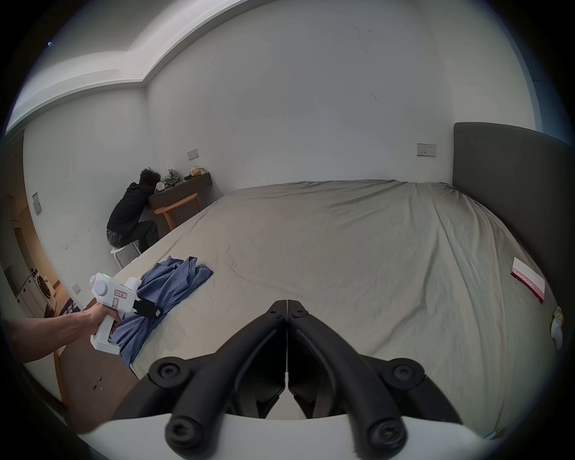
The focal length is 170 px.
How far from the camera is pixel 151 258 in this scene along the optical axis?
700mm

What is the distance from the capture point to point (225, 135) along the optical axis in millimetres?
1358

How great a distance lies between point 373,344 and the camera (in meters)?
0.254

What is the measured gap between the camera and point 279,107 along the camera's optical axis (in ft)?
3.627

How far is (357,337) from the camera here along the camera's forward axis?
0.911 feet

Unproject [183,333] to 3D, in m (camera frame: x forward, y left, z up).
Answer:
(0.334, 0.272, -0.268)

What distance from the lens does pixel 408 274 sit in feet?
1.243

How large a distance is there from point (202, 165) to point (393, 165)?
180.7 cm

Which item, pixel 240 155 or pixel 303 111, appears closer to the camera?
pixel 303 111

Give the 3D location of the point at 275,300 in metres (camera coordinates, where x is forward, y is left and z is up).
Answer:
(0.408, 0.032, -0.178)

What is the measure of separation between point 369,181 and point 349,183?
0.152m

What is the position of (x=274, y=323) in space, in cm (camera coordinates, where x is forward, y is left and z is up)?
(8.2, 0.7, -5.0)

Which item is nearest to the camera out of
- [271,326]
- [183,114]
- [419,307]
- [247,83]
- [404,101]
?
[271,326]

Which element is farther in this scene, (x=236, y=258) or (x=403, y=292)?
(x=236, y=258)

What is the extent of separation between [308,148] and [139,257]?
1384mm

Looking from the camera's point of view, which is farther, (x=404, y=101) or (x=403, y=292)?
(x=404, y=101)

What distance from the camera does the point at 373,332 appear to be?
27.6 centimetres

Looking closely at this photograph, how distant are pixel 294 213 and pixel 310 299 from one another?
528 mm

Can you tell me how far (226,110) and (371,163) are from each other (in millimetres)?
1318

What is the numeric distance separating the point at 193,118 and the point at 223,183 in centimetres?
79.8

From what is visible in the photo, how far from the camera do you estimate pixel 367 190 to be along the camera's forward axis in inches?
38.61

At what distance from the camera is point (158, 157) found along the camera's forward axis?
1.718 meters

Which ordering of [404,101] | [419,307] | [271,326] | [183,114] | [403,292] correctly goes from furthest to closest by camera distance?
[183,114] > [404,101] > [403,292] > [419,307] > [271,326]
